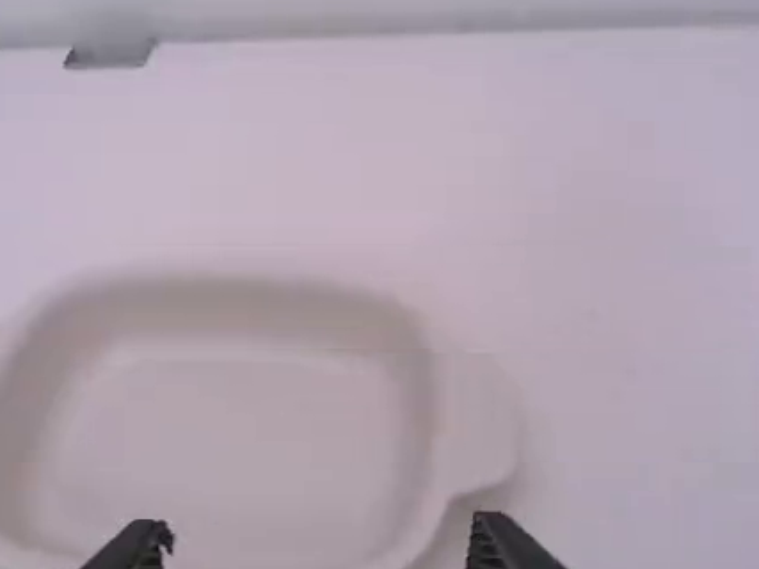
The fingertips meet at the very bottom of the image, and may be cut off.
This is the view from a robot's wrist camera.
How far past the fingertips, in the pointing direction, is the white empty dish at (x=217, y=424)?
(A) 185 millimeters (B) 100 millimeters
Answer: (A)
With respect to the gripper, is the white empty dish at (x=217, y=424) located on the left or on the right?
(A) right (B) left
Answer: (B)
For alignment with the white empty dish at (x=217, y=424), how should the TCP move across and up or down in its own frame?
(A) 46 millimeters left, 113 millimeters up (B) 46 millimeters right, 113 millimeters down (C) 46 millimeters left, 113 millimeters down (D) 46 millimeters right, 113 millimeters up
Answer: (C)
